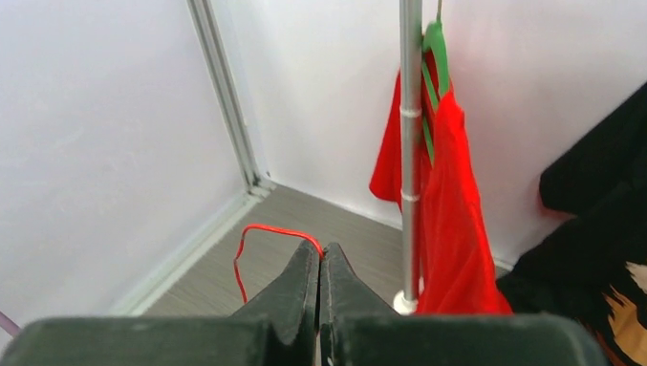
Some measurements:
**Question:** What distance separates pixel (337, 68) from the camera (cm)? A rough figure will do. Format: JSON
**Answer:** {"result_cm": 69}

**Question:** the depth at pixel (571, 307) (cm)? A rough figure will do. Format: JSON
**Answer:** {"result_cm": 57}

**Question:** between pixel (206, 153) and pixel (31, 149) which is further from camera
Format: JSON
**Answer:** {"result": "pixel (206, 153)"}

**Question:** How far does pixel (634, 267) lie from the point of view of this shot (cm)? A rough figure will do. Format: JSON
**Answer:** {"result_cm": 45}

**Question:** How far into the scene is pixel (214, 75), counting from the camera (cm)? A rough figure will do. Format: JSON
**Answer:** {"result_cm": 84}

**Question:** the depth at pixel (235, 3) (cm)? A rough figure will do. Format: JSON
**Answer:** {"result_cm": 73}

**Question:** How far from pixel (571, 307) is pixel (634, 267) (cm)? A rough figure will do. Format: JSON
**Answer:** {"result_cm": 14}

